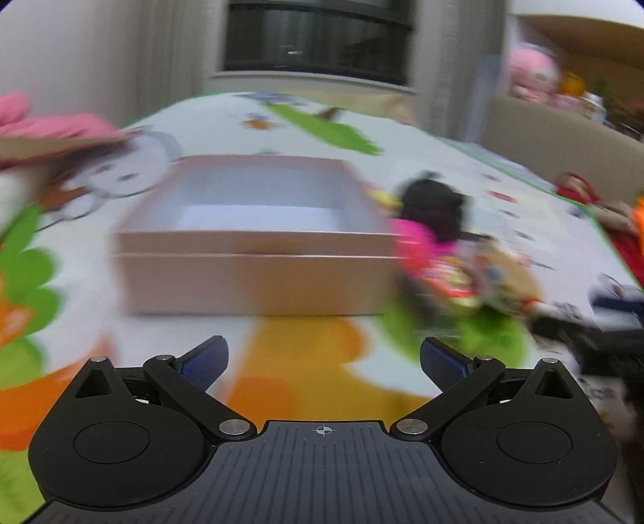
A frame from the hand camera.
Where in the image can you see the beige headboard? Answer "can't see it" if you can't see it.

[564, 145]

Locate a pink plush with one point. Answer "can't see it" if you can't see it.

[529, 74]

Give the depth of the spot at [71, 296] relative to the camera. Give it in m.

Approximately 0.193 m.

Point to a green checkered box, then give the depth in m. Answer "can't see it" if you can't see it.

can't see it

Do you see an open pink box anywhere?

Yes.

